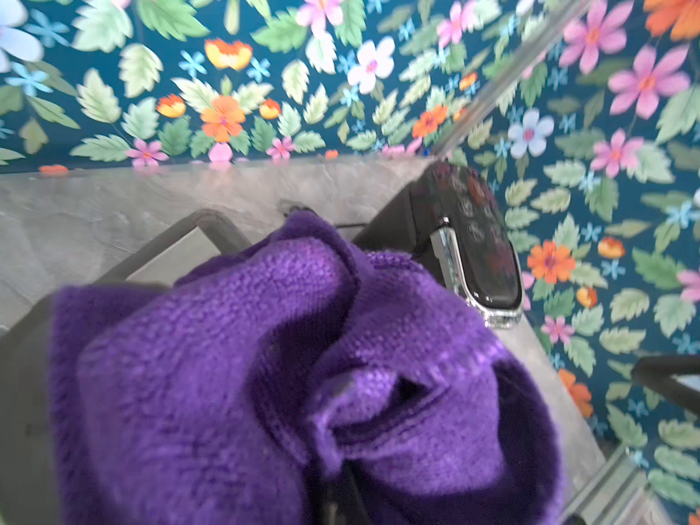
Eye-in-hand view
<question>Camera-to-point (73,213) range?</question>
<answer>Approx. 374 mm</answer>
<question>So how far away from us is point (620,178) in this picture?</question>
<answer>Approx. 621 mm</answer>
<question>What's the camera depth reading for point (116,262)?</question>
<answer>Approx. 374 mm</answer>
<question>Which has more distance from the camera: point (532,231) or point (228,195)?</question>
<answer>Point (532,231)</answer>
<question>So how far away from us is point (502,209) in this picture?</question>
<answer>Approx. 795 mm</answer>
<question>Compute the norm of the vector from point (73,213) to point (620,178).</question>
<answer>Approx. 933 mm</answer>
